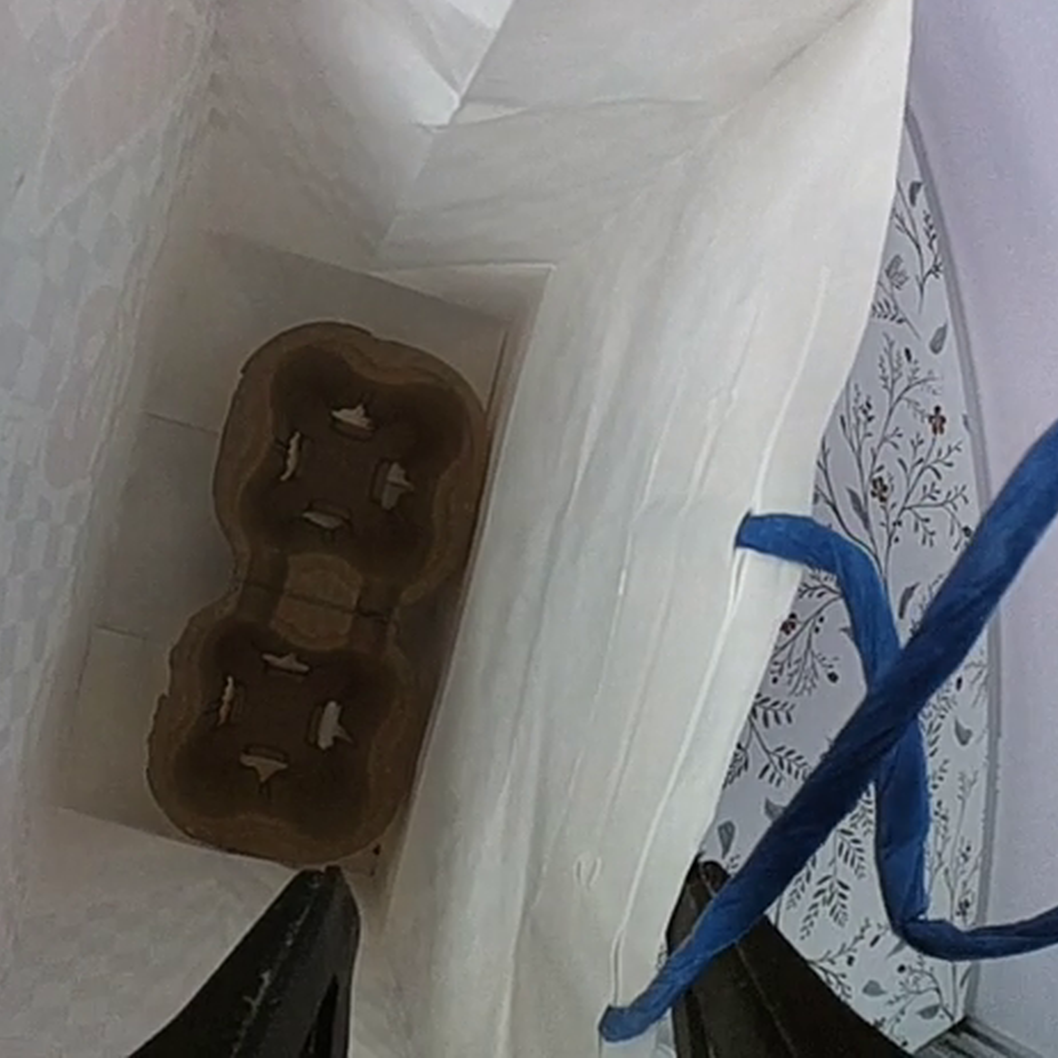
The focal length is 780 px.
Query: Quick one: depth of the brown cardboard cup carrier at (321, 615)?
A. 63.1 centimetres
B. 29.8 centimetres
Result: B
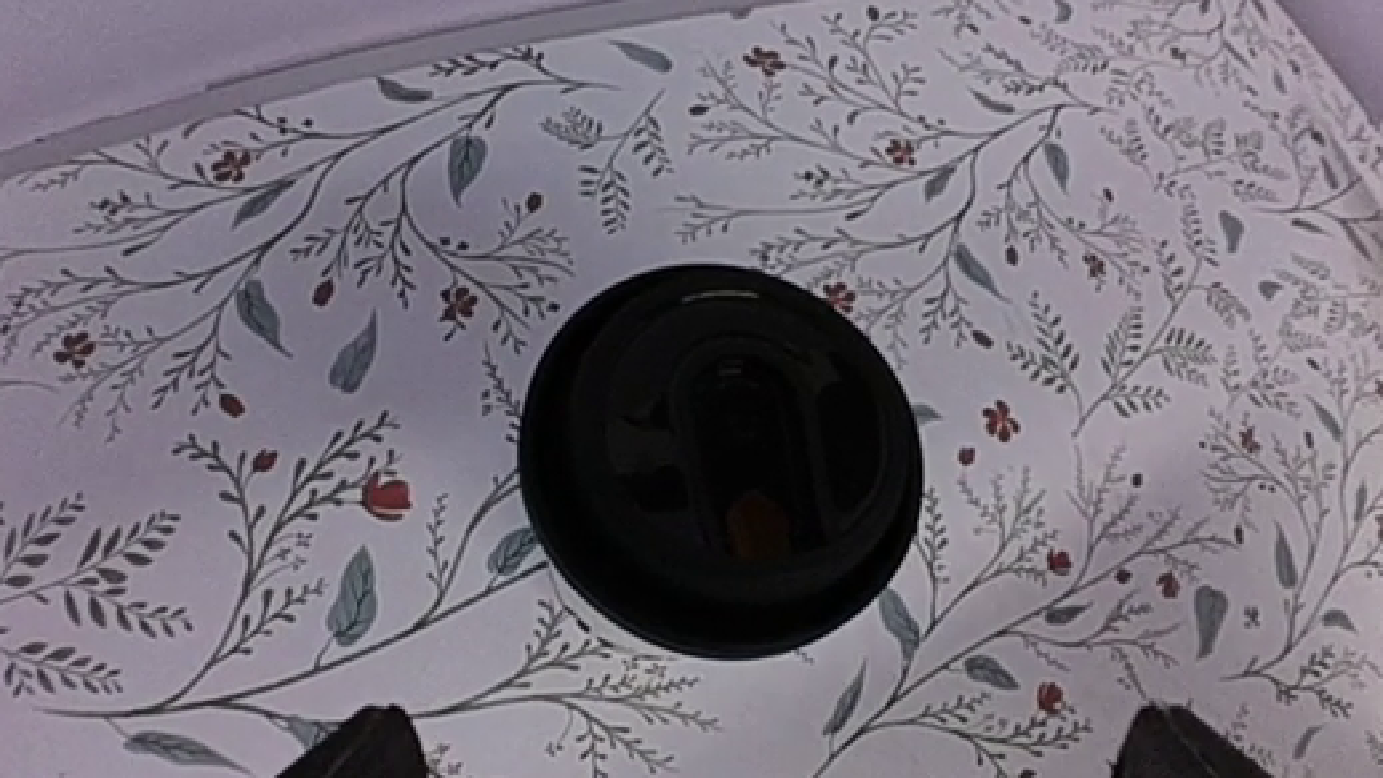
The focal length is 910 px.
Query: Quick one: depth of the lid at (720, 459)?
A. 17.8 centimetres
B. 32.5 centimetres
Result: A
